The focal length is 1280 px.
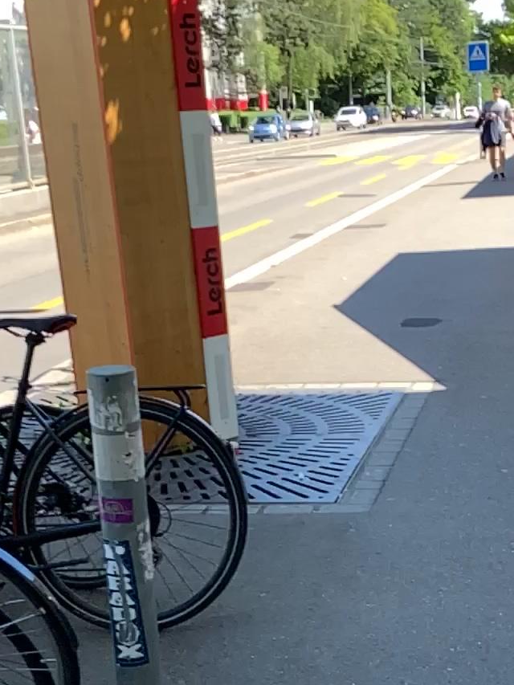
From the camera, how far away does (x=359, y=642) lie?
3527mm

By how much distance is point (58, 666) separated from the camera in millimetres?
2814

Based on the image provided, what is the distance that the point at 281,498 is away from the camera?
196 inches

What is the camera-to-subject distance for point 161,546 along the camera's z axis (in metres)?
4.43

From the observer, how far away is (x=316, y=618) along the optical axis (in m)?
3.73
